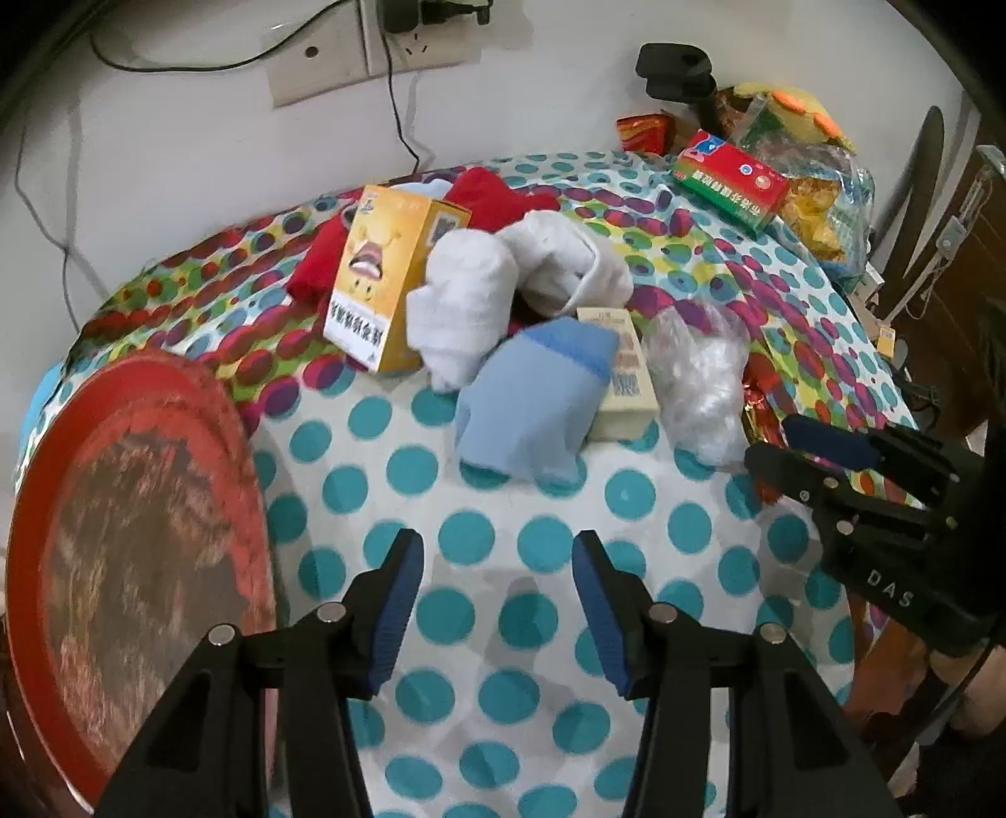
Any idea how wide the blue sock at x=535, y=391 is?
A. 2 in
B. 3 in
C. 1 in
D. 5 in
A. 2 in
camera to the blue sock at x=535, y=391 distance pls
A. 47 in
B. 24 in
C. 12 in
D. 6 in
D. 6 in
